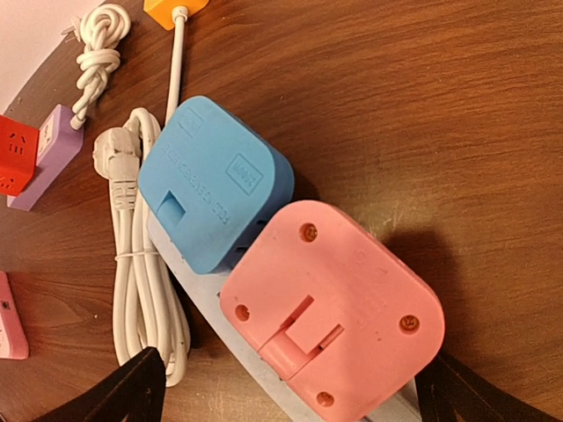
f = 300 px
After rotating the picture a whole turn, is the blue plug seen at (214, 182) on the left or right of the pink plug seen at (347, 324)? Left.
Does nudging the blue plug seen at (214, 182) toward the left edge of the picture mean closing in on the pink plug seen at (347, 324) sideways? No.
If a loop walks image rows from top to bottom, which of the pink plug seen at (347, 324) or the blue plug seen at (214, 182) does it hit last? The pink plug.
